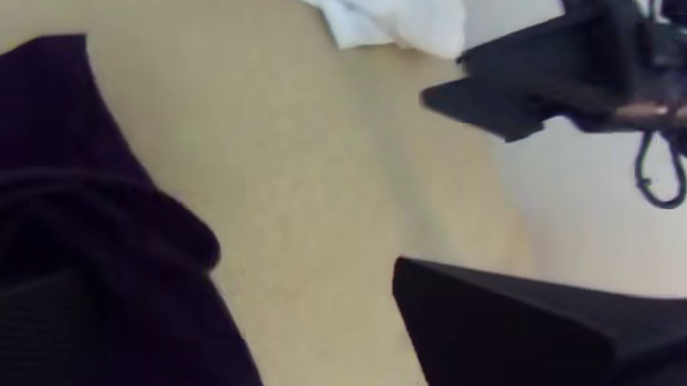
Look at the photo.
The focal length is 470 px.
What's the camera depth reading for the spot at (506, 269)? About 61.3cm.
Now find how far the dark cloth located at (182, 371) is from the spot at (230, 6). About 27.7cm.
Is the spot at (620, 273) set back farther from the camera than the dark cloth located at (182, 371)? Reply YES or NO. YES.
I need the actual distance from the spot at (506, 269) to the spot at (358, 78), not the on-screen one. About 34.8cm.
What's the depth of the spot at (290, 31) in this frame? About 38.8cm.
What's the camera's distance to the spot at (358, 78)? About 44.3cm.
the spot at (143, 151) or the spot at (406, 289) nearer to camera The spot at (406, 289).
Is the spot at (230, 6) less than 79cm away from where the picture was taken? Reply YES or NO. YES.
